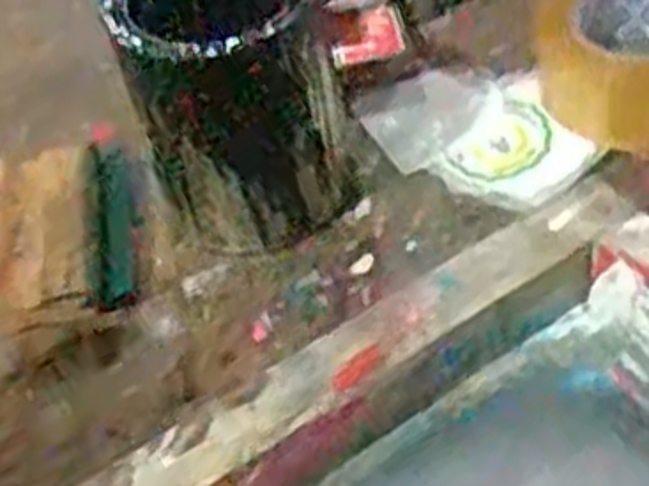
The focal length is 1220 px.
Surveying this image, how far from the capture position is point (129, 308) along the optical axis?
0.660 m

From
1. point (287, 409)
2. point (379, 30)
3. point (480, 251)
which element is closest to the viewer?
point (287, 409)

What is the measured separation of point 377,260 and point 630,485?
19.4 centimetres

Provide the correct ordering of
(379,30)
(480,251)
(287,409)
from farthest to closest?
(379,30) > (480,251) > (287,409)

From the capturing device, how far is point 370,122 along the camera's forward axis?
0.724 meters

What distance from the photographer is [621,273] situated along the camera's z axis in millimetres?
590

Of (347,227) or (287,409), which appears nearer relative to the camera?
(287,409)

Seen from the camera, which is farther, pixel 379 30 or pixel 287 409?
pixel 379 30

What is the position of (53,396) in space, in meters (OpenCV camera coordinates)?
(-0.138, 0.078, 0.643)

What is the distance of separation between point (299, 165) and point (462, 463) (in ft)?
0.629

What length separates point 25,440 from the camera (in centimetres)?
63.2

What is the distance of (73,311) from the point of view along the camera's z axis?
661 mm

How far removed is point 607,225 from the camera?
1.971ft

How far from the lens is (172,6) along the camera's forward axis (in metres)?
0.629

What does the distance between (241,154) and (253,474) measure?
0.632 ft

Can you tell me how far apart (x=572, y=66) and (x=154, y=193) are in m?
0.252

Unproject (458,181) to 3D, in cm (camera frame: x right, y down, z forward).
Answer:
(7.7, -3.6, 69.9)

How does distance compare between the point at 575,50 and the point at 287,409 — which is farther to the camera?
the point at 575,50

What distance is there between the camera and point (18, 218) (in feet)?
2.240

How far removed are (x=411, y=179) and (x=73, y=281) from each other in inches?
7.67

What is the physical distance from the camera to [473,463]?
55.2cm

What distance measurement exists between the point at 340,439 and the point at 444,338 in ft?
0.216

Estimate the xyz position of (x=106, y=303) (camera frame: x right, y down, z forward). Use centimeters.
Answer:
(-11.5, 3.2, 66.2)
